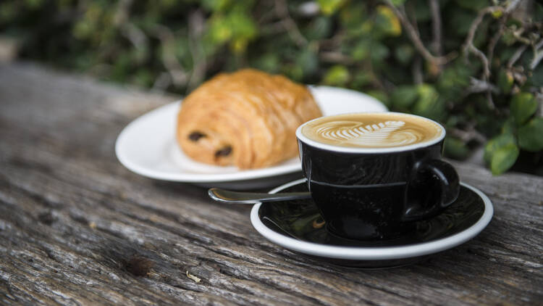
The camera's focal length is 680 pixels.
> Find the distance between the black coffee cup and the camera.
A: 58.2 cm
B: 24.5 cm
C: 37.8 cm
C
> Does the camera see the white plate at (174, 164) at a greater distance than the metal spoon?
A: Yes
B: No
A
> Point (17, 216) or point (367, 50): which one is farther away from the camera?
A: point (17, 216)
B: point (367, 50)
B
